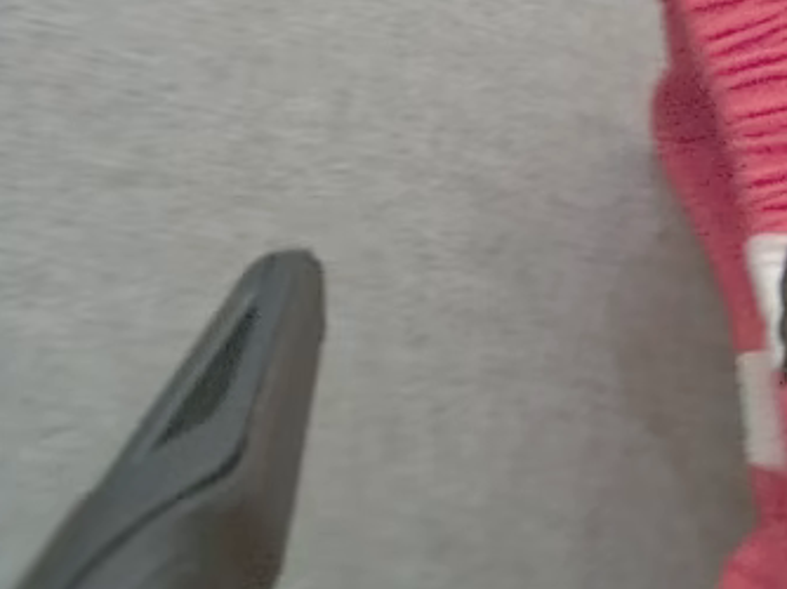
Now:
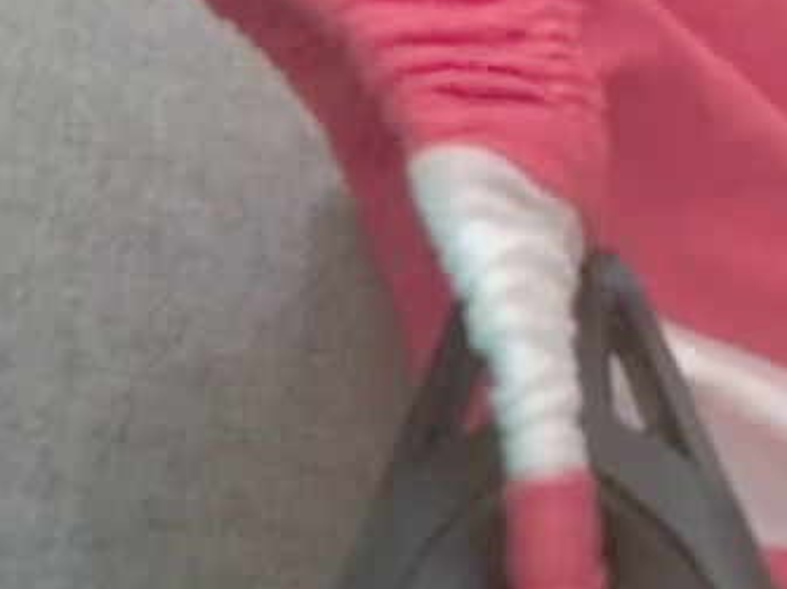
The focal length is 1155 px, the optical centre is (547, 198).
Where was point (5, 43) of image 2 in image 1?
[357, 54]
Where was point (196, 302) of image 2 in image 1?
[513, 227]
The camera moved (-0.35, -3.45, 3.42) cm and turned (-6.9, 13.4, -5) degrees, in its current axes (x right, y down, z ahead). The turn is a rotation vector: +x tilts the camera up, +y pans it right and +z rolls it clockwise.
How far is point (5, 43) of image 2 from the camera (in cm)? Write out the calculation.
Match in image 1: (357, 54)
Lens distortion: small
Corrected for the turn = (357, 54) rotated by (6.9, -13.4, 5) degrees = (76, -136)
Shift in y = -136 - 43 = -179 px
Pixels from centre = -136 - 198 = -334 px
Depth = (focal length * move down - pixels from centre * move ahead) / shift = (1155 * (-3.45) - (-334) * 3.42) / (-179) = (-3984.75 - (-1142.28)) / (-179) = -2842.47 / (-179) = 15.9 cm
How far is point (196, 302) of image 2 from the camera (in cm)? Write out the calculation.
Match in image 1: (513, 227)
Lens distortion: small
Corrected for the turn = (513, 227) rotated by (6.9, -13.4, 5) degrees = (239, 70)
Shift in y = 70 - 302 = -232 px
Pixels from centre = 70 - 198 = -128 px
Depth = (focal length * move down - pixels from centre * move ahead) / shift = (1155 * (-3.45) - (-128) * 3.42) / (-232) = (-3984.75 - (-437.76)) / (-232) = -3546.99 / (-232) = 15.3 cm
